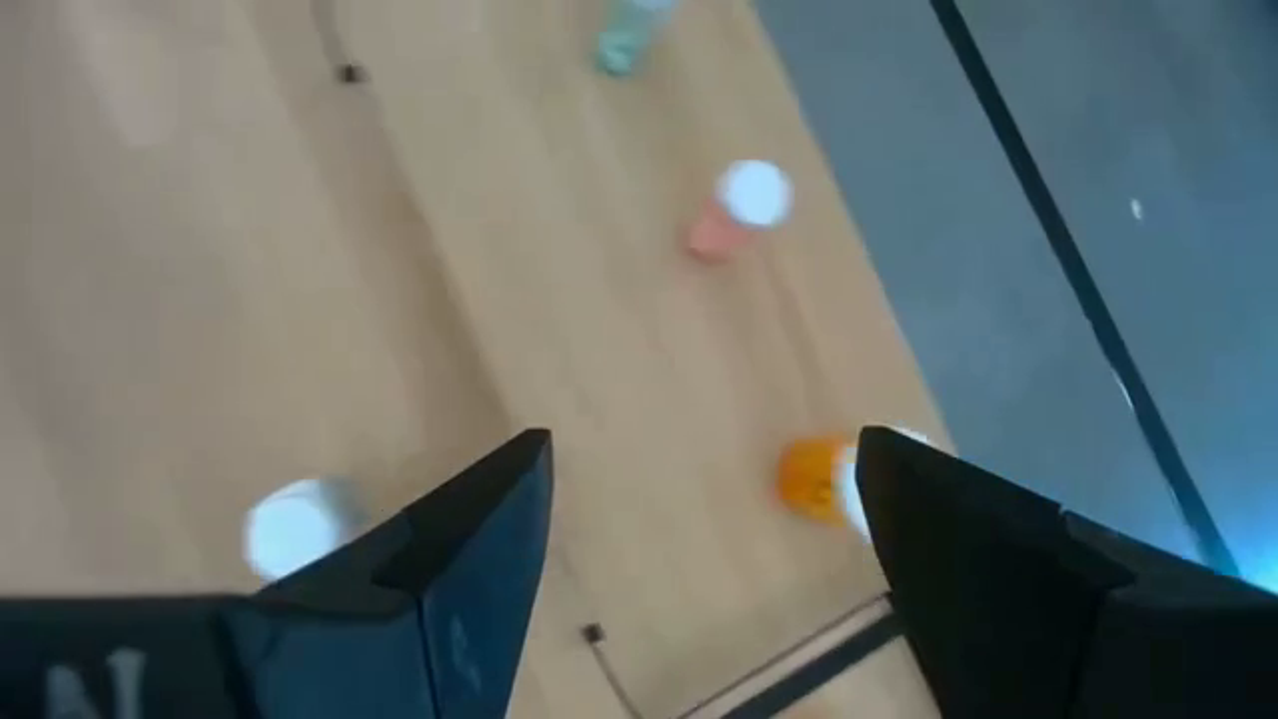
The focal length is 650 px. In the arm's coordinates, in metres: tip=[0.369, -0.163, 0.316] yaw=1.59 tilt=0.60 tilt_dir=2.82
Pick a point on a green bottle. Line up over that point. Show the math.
Green bottle: at (636, 30)
Going straight down, the gripper lands at: (569, 477)
Error right in the picture ≈ 0.015 m
Error up in the picture ≈ 0.180 m
Picture right, in the arm's axes = (cos(yaw), sin(yaw)) = (cos(1.59), sin(1.59)) = (-0.019, 1.000)
Picture up, in the arm's axes = (-sin(yaw), cos(yaw)) = (-1.000, -0.019)
Move = error right * picture right + error up * picture up = 0.015 * (-0.019, 1.000) + 0.180 * (-1.000, -0.019) = (-0.180, 0.012) m
Goal = tip + move = (0.369, -0.163) + (-0.180, 0.012) = (0.189, -0.151) m
Length of the move = sqrt((-0.180)^2 + 0.012^2) = 0.180 m
Already lined up (within 0.02 m)? 0.180 >= 0.02, so no
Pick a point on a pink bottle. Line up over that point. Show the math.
Pink bottle: at (739, 206)
Going straight down, the gripper lands at: (569, 477)
Error right in the picture ≈ 0.054 m
Error up in the picture ≈ 0.102 m
Picture right, in the arm's axes = (cos(yaw), sin(yaw)) = (cos(1.59), sin(1.59)) = (-0.019, 1.000)
Picture up, in the arm's axes = (-sin(yaw), cos(yaw)) = (-1.000, -0.019)
Move = error right * picture right + error up * picture up = 0.054 * (-0.019, 1.000) + 0.102 * (-1.000, -0.019) = (-0.103, 0.052) m
Goal = tip + move = (0.369, -0.163) + (-0.103, 0.052) = (0.266, -0.111) m
Length of the move = sqrt((-0.103)^2 + 0.052^2) = 0.115 m
Already lined up (within 0.02 m)? 0.115 >= 0.02, so no
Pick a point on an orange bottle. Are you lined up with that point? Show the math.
Orange bottle: at (817, 476)
Going straight down, the gripper lands at: (569, 477)
Error right in the picture ≈ 0.096 m
Error up in the picture ≈ 0.001 m
Picture right, in the arm's axes = (cos(yaw), sin(yaw)) = (cos(1.59), sin(1.59)) = (-0.019, 1.000)
Picture up, in the arm's axes = (-sin(yaw), cos(yaw)) = (-1.000, -0.019)
Move = error right * picture right + error up * picture up = 0.096 * (-0.019, 1.000) + 0.001 * (-1.000, -0.019) = (-0.003, 0.096) m
Goal = tip + move = (0.369, -0.163) + (-0.003, 0.096) = (0.366, -0.067) m
Length of the move = sqrt((-0.003)^2 + 0.096^2) = 0.096 m
Lined up (within 0.02 m)? 0.096 >= 0.02, so no
